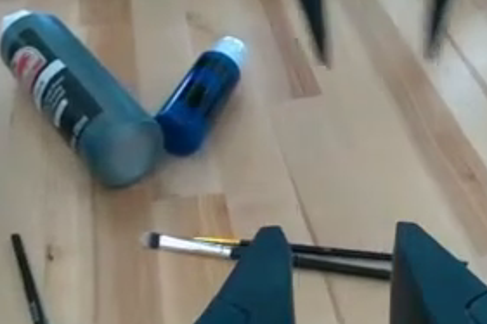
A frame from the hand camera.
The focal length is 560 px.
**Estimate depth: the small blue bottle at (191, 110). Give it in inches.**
~13.9 inches

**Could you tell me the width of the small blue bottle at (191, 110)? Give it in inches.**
~1.1 inches

